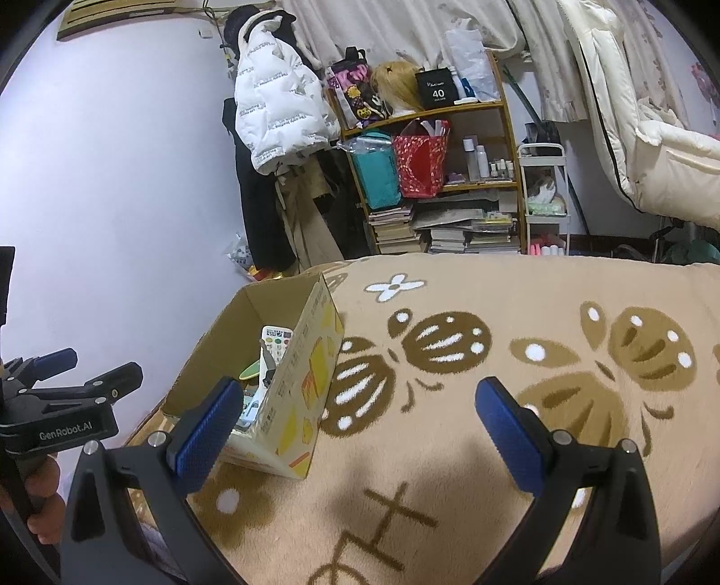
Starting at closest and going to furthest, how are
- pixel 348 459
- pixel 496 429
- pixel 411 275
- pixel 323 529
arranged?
pixel 496 429 → pixel 323 529 → pixel 348 459 → pixel 411 275

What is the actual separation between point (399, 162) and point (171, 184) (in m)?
1.00

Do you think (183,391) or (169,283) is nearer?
(183,391)

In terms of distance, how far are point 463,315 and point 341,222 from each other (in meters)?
1.02

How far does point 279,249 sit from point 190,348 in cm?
62.8

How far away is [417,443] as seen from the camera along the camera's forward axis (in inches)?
9.75

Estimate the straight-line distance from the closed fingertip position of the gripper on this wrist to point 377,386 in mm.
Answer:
212

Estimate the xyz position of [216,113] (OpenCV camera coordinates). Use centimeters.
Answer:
(-75.5, -97.0, 107.3)

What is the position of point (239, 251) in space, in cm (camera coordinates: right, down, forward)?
(-56.2, -21.7, 119.4)

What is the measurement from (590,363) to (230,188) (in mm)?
1492

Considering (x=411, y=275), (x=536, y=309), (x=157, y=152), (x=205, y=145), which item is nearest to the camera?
(x=536, y=309)

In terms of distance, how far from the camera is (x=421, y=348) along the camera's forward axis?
35.8 centimetres

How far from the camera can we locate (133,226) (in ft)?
2.77

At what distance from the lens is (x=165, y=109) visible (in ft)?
2.76

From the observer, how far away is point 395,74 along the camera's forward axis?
0.83 m

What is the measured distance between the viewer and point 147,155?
32.76 inches

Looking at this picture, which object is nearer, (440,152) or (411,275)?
(411,275)

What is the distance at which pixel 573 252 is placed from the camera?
1103 mm

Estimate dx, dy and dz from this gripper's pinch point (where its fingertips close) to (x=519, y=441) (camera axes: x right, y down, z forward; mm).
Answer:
(48, 8, -62)

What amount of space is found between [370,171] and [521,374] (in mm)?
978

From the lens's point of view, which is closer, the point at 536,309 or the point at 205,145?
the point at 536,309

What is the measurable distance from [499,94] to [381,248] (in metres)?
0.86

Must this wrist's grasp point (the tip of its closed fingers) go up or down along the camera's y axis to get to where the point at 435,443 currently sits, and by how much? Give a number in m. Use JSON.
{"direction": "down", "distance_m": 0.108}

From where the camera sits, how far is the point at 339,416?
0.30m

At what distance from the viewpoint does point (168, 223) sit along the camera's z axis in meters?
0.98

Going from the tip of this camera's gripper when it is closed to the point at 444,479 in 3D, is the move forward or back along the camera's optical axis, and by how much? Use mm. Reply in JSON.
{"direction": "forward", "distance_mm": 77}

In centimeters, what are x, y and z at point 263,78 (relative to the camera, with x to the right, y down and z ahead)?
(-36.0, -81.5, 74.1)
